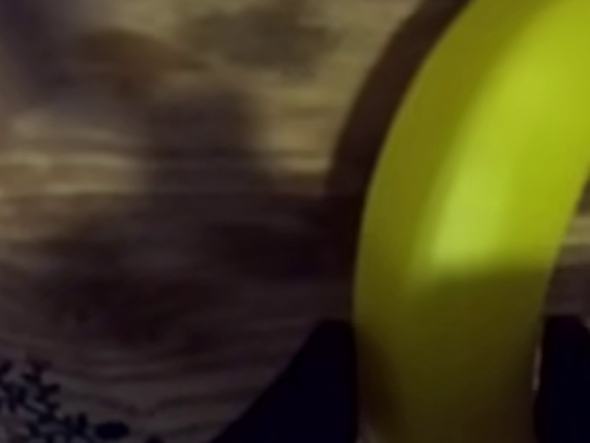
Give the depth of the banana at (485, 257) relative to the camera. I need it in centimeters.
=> 11.7
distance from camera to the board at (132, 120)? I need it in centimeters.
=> 14.9
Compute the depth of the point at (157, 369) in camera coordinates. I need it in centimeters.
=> 16.4
